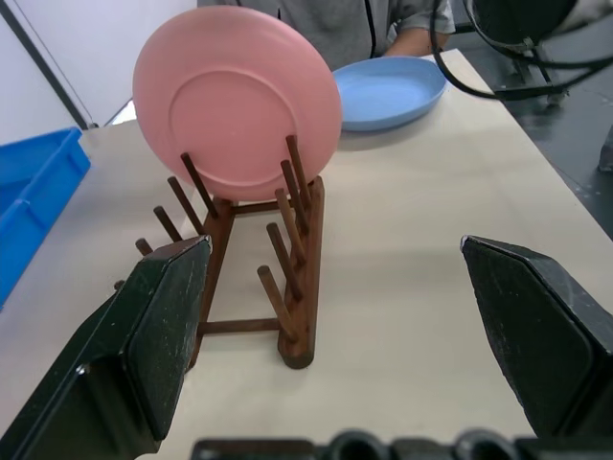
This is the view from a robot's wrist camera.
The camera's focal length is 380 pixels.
Q1. Identify whichever of the spot at x=74, y=339 and the light blue plate located at x=388, y=88 lies farther from the camera. Return JSON.
A1. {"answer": "light blue plate located at x=388, y=88"}

Q2. Okay, the spot at x=239, y=423 versus the spot at x=222, y=119: which one's closer to the camera? Return JSON.
A2. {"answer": "spot at x=239, y=423"}

Q3. Given 0.081 meters, is the spot at x=84, y=332 nearer the camera than that? Return JSON.
A3. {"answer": true}

Q4. How far does the spot at x=77, y=134 lie from the point of view of this shot (m)? Return JSON.
A4. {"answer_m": 0.547}

